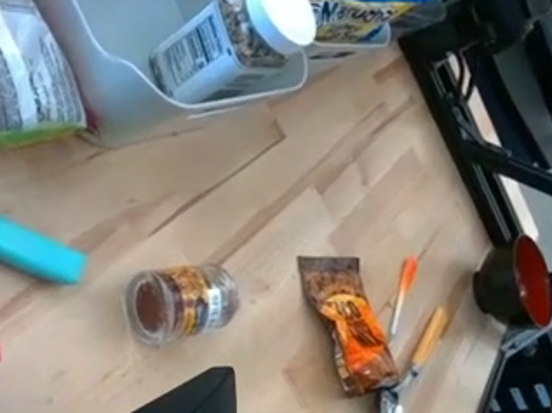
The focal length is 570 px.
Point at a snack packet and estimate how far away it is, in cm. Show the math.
Location: (331, 284)
Edges: (324, 258), (372, 391)
Apparent size = sqrt((372 - 324)**2 + (391 - 258)**2) = 141 px
Actual size ~ 11.6 cm
Distance = focal length * actual size / apparent size = 570 * 11.6 / 141 = 46.9 cm
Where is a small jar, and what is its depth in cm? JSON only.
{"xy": [239, 40], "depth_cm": 32.1}
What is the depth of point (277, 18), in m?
0.31
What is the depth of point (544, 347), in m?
0.82
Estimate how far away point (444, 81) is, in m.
0.70
